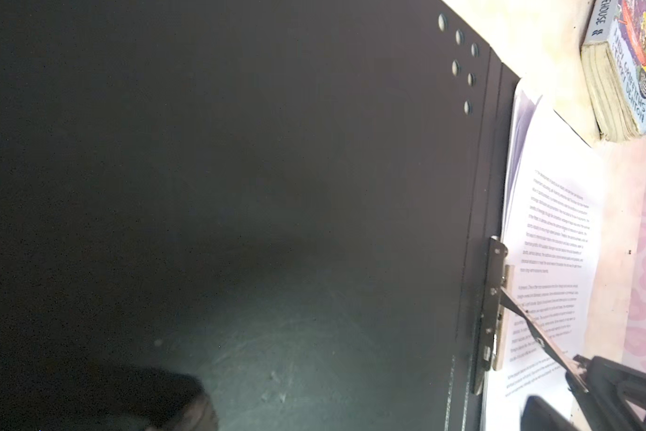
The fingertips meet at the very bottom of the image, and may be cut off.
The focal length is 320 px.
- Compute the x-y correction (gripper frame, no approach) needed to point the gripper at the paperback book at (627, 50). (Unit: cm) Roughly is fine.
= right by 27 and up by 10
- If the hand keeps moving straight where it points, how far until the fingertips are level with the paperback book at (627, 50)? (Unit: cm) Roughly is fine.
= 30
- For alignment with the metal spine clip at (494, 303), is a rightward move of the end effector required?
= yes
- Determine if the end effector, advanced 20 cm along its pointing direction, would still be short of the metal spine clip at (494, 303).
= no
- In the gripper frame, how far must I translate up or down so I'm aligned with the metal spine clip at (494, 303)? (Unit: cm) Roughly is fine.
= down by 4
